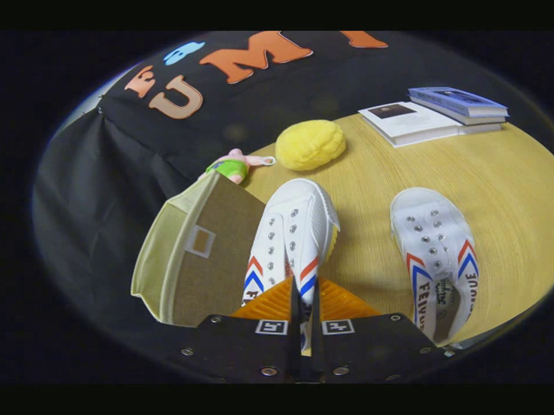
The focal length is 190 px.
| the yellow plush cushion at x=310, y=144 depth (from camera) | 26 cm |
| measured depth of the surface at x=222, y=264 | 18 cm |
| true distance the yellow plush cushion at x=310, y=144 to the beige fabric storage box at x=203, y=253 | 21 cm |
